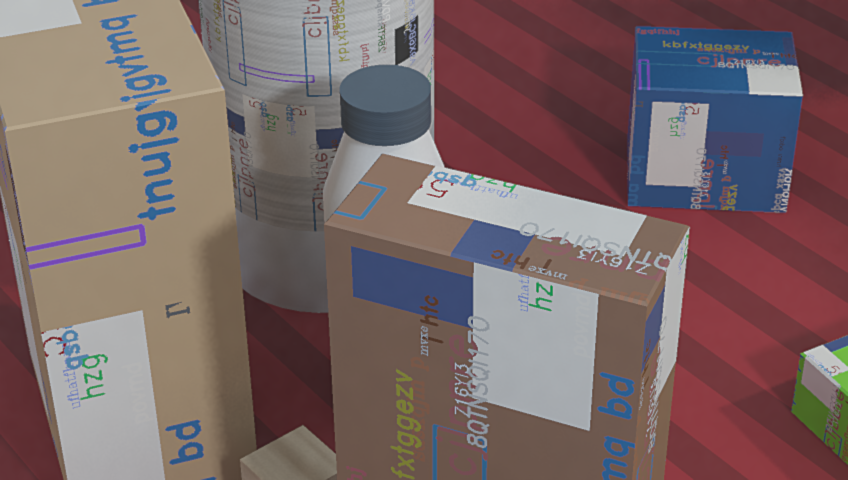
Q: is the box at <712, 119> closer than 41 centimetres to the camera
A: no
Q: how much farther is the spot at <547, 107> compared to the spot at <479, 385>
Round it.
A: about 34 centimetres
Q: Of the spot at <725, 260> and the spot at <256, 463>, is the latter farther from the camera?
A: no
Q: How much greater is the camera distance to the spot at <0, 217> than to the spot at <543, 334>? Round it.
A: about 29 centimetres
